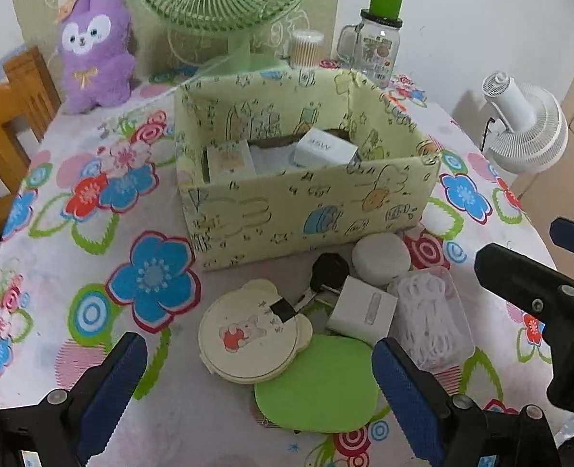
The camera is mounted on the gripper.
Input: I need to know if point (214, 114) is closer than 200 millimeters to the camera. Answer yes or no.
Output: no
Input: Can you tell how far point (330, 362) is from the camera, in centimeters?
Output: 19.8 centimeters
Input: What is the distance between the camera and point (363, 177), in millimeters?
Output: 189 millimeters
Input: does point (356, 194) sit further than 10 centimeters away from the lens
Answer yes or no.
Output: yes
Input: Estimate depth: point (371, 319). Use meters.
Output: 0.203 meters
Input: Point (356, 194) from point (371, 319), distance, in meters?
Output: 0.090 meters
